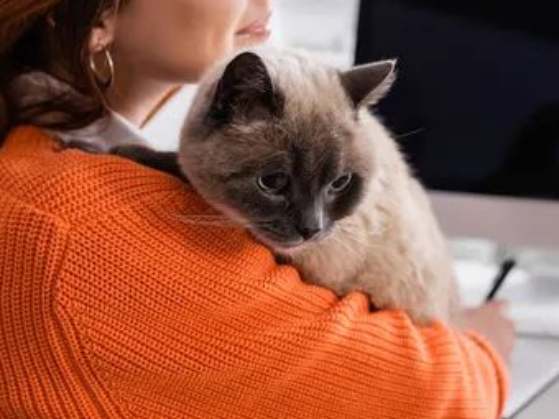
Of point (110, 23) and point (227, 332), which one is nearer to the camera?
point (227, 332)

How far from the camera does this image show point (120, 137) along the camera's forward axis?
1.01 meters

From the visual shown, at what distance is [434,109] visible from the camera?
1.52 metres

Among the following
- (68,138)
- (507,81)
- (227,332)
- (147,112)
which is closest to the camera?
(227,332)

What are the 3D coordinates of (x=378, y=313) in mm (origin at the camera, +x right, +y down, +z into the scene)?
(113, 117, 932)

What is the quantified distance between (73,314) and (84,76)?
328 mm

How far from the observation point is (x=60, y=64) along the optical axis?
0.97 metres

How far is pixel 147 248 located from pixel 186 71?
36 centimetres

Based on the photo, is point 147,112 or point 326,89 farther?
point 147,112

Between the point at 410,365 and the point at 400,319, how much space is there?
0.06m

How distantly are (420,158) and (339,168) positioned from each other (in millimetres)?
612

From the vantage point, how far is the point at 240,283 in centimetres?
81

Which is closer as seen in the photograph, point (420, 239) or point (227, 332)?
point (227, 332)

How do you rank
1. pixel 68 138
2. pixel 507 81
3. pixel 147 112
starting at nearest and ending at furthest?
1. pixel 68 138
2. pixel 147 112
3. pixel 507 81

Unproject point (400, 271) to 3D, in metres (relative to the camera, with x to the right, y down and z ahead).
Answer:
(0.15, 0.08, 1.00)

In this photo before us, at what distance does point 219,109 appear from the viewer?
953 mm

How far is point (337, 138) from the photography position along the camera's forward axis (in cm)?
98

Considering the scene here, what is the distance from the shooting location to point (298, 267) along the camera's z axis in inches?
37.7

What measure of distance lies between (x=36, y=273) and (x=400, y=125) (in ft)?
3.07

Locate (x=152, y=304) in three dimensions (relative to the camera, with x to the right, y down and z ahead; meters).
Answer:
(-0.12, 0.09, 0.77)

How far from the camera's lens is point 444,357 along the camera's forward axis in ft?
2.98

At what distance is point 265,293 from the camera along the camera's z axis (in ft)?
2.69
